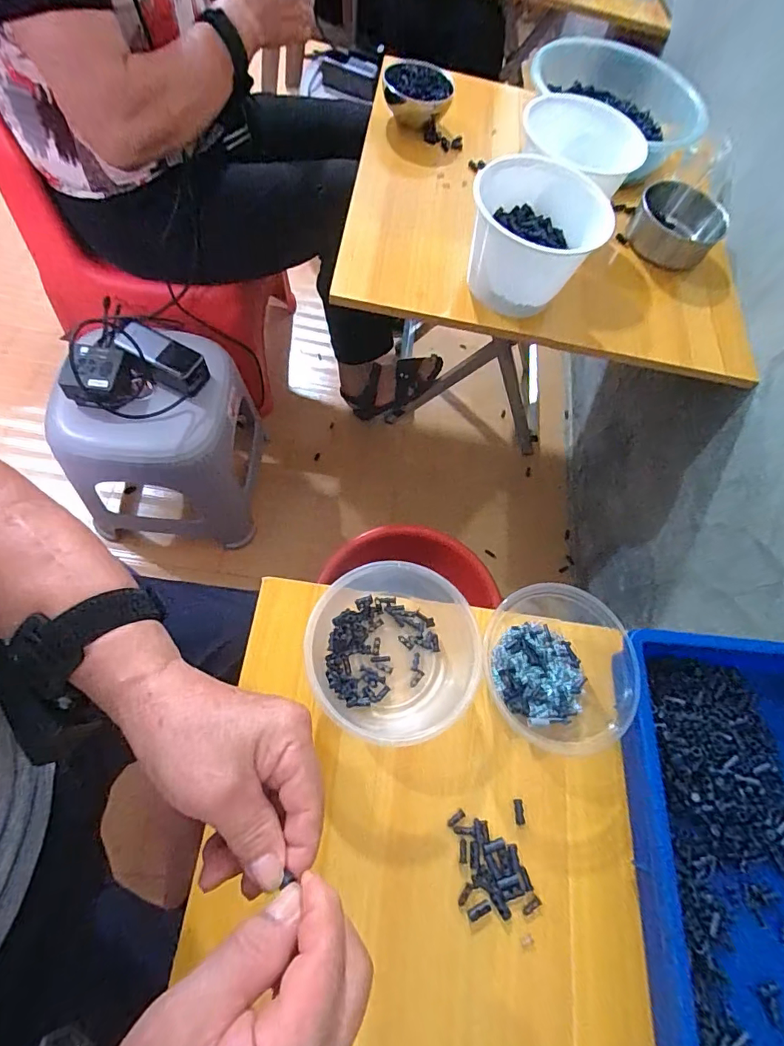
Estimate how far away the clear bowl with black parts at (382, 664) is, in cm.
41.9
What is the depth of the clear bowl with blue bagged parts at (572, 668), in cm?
42.9
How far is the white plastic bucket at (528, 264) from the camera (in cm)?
61.6
